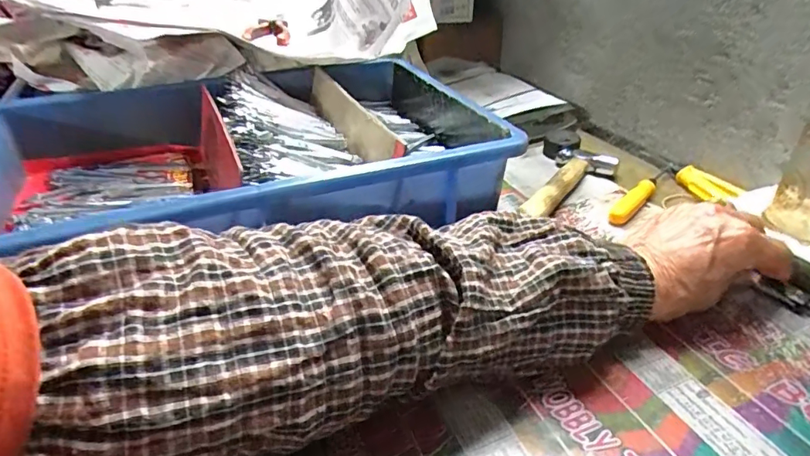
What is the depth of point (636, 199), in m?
0.442
